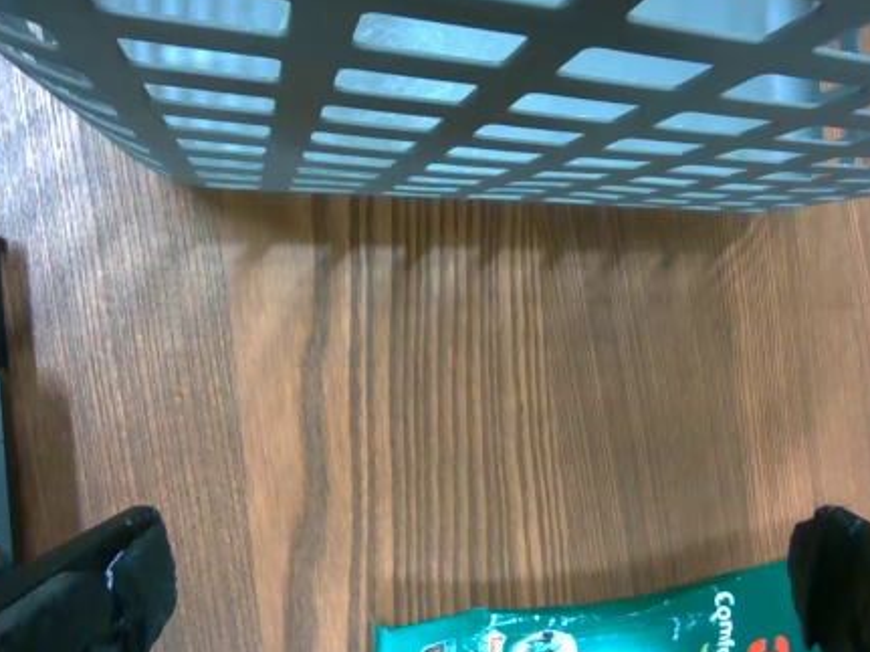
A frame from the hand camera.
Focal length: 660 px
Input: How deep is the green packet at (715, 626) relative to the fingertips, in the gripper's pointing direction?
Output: About 17 centimeters
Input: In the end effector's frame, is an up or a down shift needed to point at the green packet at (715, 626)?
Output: Down
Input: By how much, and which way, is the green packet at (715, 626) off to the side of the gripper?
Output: Right: 12 centimeters
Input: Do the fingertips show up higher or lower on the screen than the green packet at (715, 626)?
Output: Higher
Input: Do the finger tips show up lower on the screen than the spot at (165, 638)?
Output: No
